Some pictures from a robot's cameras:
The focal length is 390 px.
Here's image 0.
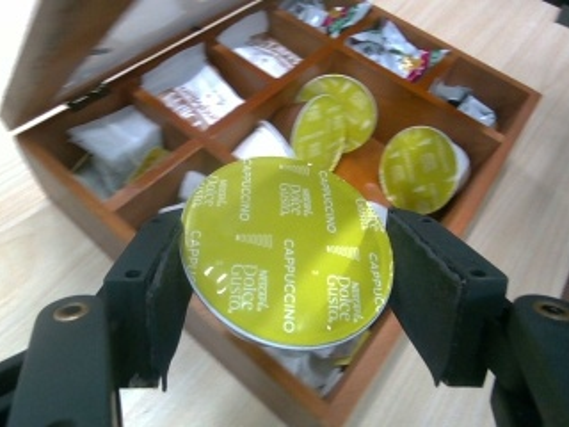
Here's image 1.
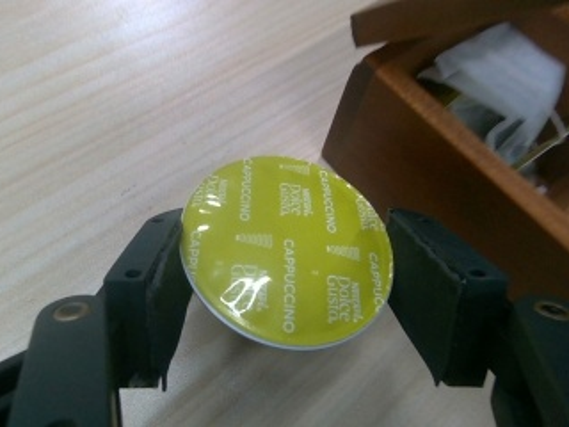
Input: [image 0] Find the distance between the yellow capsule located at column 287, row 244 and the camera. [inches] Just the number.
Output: 3.3
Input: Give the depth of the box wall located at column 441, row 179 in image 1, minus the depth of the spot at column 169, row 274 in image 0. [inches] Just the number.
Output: 1.4
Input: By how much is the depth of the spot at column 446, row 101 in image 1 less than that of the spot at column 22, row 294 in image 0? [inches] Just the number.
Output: 2.7
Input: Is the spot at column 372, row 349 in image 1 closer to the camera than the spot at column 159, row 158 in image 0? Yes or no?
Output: yes
